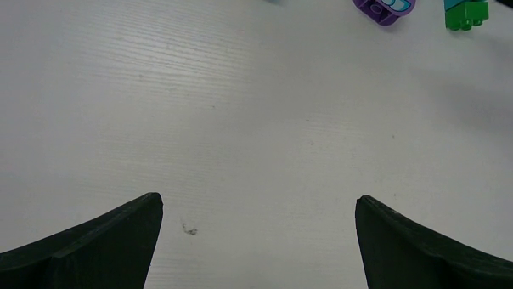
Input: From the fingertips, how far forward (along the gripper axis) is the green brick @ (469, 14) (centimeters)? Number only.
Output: 28.2
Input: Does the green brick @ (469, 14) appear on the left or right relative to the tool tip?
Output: right
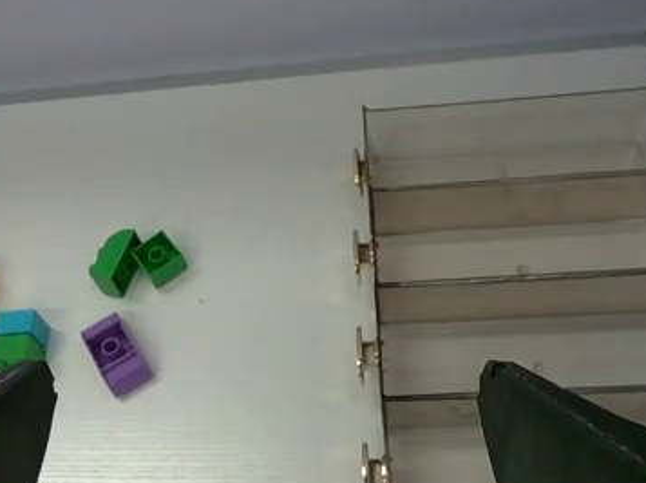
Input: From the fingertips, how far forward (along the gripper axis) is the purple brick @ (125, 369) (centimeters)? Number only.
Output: 20.5
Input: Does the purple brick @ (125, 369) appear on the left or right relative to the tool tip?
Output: left
